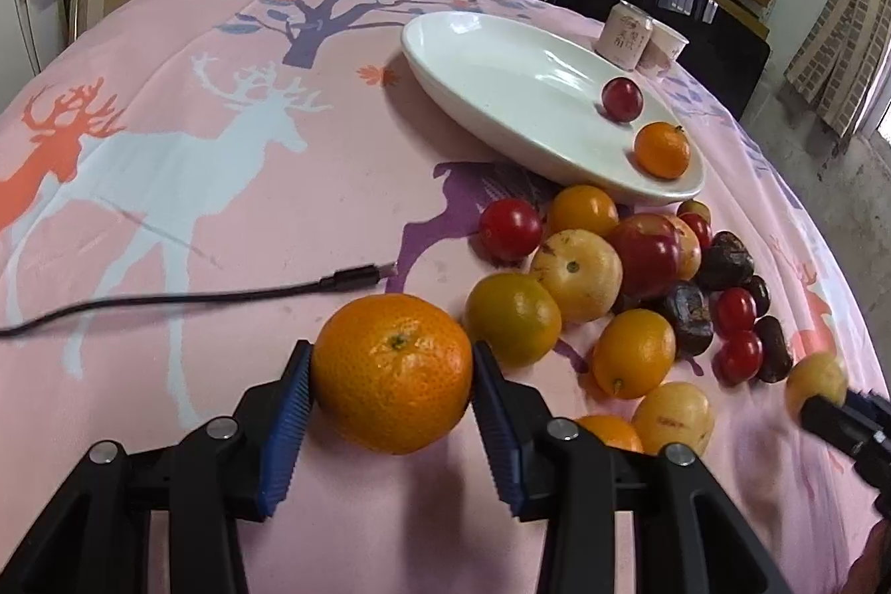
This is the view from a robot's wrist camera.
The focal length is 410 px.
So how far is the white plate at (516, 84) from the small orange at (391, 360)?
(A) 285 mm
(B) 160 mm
A

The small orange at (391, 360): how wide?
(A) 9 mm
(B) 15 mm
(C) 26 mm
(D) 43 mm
D

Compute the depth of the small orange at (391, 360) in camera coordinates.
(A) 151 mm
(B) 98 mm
B

